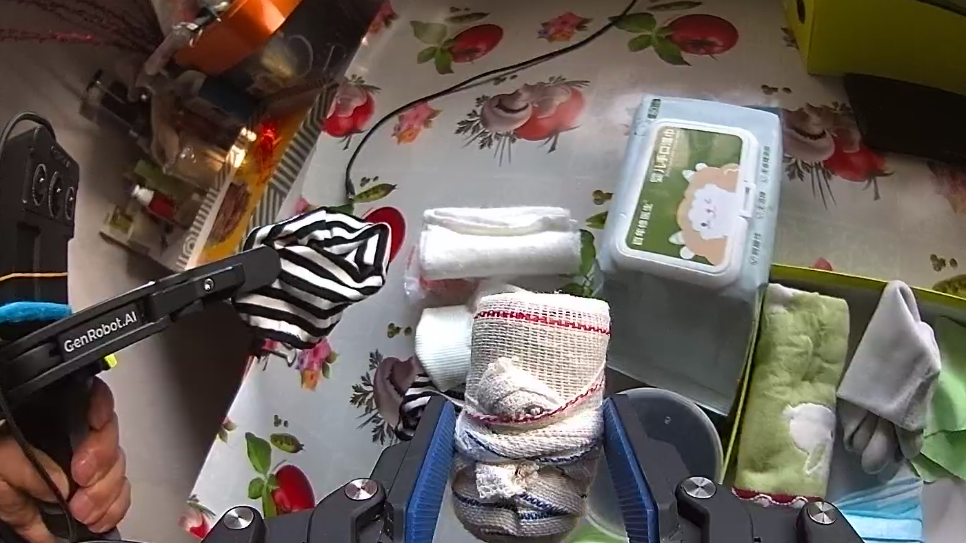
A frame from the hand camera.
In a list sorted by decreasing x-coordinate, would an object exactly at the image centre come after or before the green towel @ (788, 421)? after
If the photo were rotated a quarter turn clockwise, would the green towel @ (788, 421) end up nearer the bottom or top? bottom
